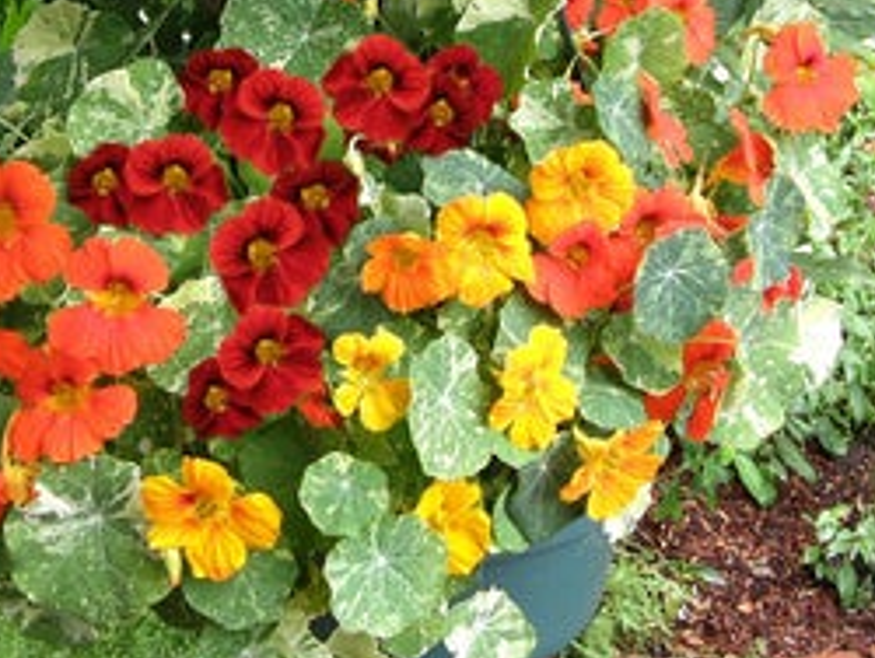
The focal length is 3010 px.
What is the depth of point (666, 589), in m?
2.078
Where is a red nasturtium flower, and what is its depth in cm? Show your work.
Pixel: (1, 229)
Opposite edges: (1, 302), (5, 166)
Apparent span = sqrt((5 - 1)^2 + (302 - 166)^2) = 136 px
Actual span ≈ 6.0 cm
Depth = focal length * actual span / apparent span = 3010 * 6.0 / 136 = 132.8 cm
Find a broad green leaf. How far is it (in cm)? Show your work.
Pixel: (85, 544)
Opposite edges: (57, 470), (113, 624)
Apparent span = sqrt((113 - 57)^2 + (624 - 470)^2) = 164 px
Actual span ≈ 7.3 cm
Depth = focal length * actual span / apparent span = 3010 * 7.3 / 164 = 134.0 cm
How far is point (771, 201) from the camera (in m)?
1.433
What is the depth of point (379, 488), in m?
1.343
